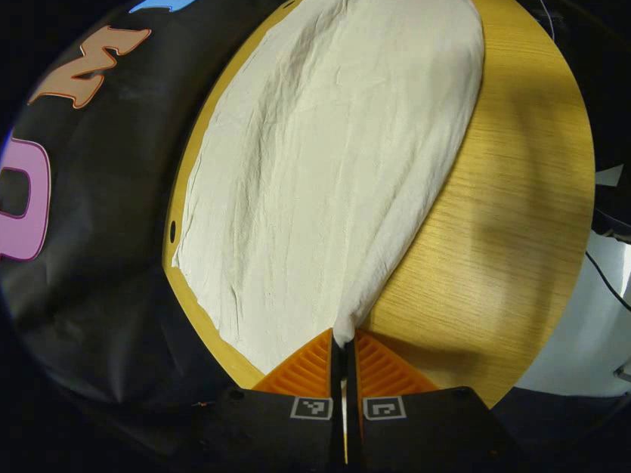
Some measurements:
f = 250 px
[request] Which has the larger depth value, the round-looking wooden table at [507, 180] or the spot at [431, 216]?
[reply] spot at [431, 216]
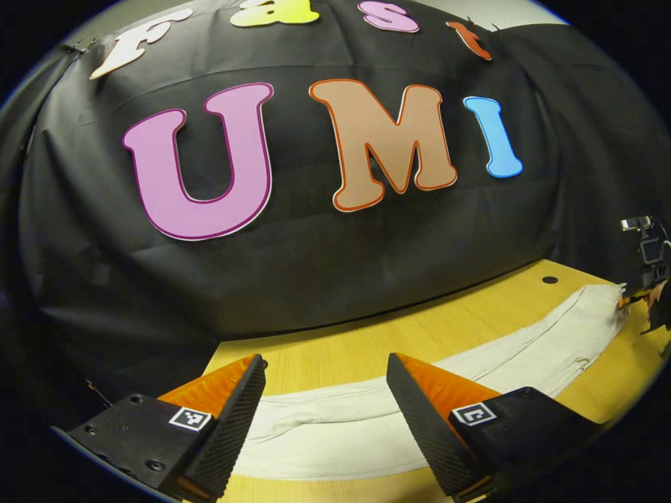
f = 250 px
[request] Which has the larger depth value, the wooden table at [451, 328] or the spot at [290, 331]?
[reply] spot at [290, 331]
